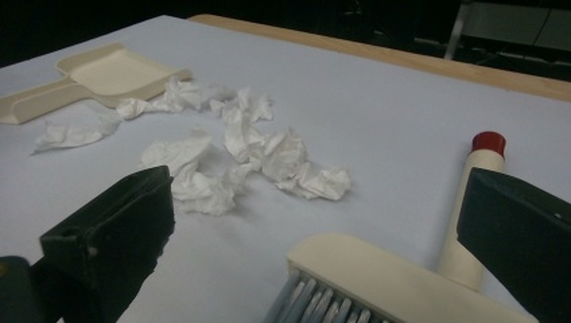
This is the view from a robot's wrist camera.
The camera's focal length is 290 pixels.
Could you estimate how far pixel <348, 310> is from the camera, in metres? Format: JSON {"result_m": 0.151}
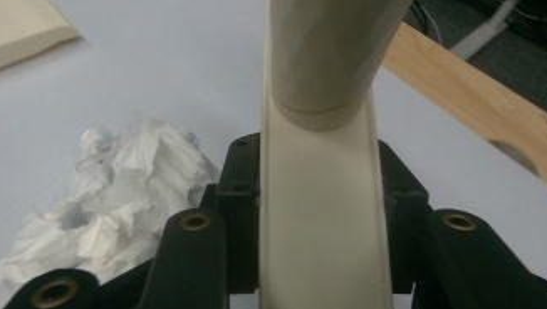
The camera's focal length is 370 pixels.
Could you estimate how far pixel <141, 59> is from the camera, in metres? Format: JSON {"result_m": 0.250}
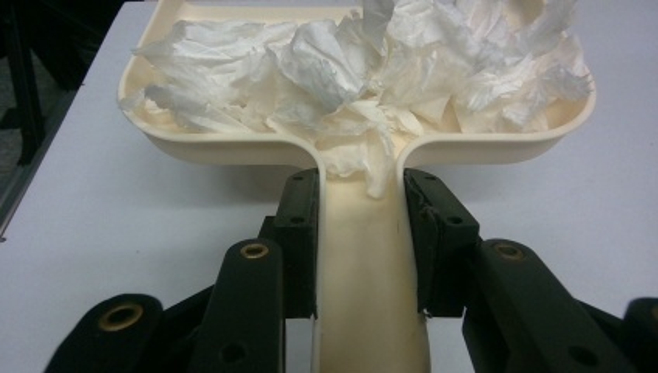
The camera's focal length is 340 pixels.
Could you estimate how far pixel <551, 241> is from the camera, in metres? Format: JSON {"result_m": 0.175}
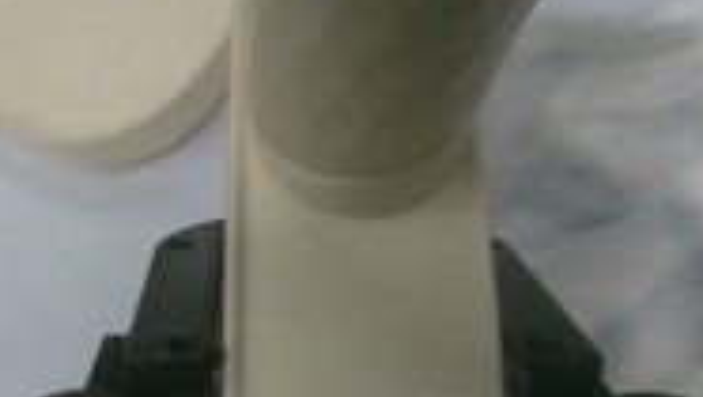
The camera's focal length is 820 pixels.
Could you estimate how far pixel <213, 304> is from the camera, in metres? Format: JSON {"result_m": 0.088}
